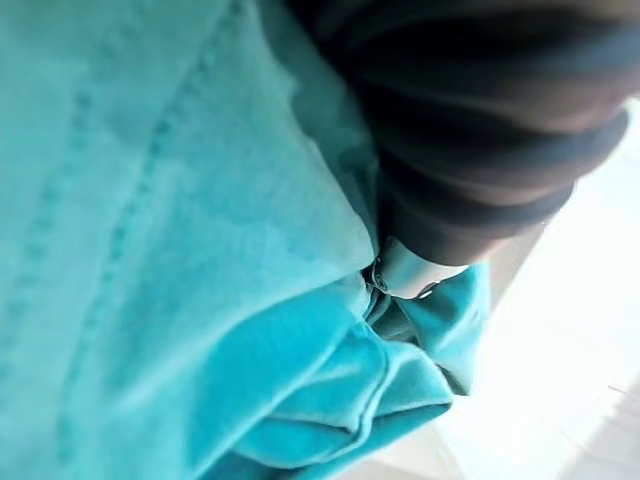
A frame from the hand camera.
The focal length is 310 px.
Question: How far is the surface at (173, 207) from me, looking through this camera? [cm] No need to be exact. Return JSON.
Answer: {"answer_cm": 7}

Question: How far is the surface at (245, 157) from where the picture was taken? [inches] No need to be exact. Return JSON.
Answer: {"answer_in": 3}

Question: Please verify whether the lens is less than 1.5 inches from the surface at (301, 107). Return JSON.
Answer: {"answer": false}

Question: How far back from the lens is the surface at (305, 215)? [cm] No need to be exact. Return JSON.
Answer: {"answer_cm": 8}

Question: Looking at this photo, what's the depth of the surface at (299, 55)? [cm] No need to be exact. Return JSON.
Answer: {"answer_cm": 7}

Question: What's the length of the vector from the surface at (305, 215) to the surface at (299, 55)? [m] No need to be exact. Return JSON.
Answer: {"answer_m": 0.04}

